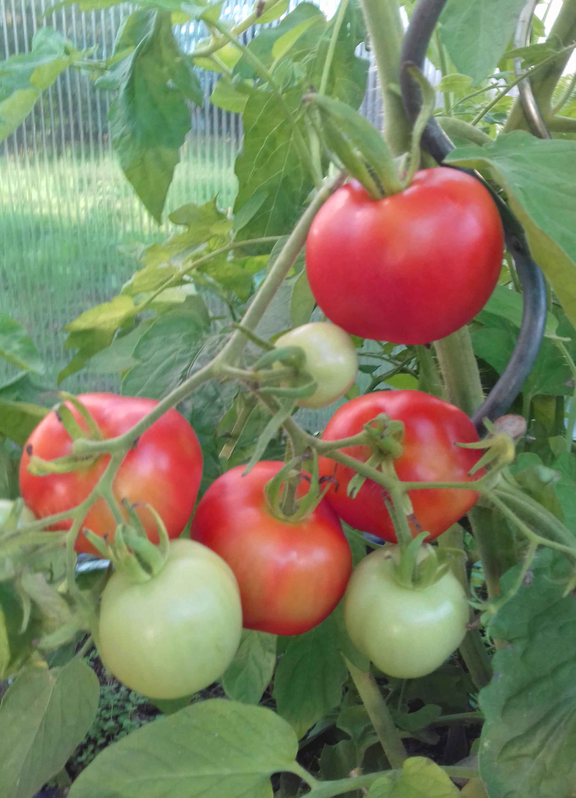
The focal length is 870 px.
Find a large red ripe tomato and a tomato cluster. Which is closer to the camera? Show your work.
Large red ripe tomato: pixel (405, 258), depth: about 31.8 cm
Tomato cluster: pixel (247, 519), depth: about 35.2 cm
Comparison: 31.8 < 35.2
Answer: large red ripe tomato
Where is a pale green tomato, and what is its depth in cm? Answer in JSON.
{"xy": [172, 624], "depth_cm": 29.0}
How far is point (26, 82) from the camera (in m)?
0.520
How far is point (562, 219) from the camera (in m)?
0.307
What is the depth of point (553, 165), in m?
0.328
